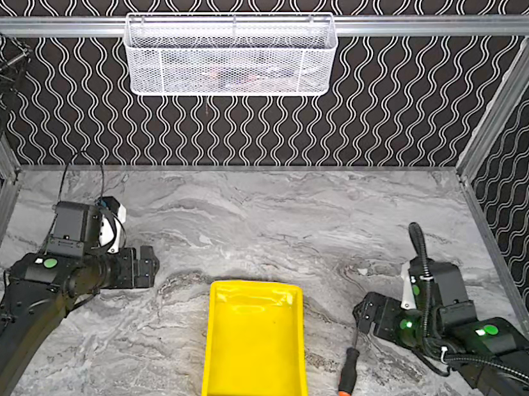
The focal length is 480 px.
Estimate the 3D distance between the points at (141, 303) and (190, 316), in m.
0.107
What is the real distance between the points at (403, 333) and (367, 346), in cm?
23.4
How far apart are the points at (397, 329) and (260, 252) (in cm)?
39.6
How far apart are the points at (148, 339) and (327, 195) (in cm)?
55.7
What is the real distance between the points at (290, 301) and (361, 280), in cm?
18.0
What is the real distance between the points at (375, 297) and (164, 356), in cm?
41.1
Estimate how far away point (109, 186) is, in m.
1.193
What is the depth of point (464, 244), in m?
1.076
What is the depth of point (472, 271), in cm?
104.2
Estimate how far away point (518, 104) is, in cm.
106.6
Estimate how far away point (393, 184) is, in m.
1.202
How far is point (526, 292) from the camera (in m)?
1.034
